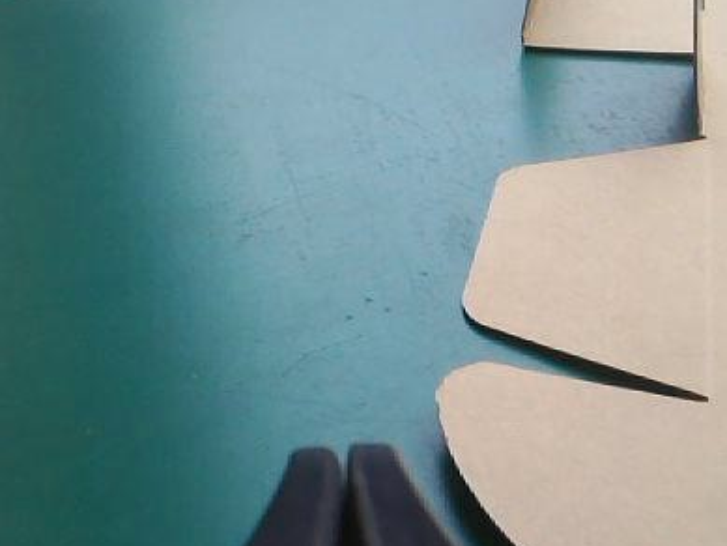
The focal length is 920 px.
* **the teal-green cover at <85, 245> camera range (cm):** 45.6
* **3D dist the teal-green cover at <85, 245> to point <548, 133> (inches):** 10.0
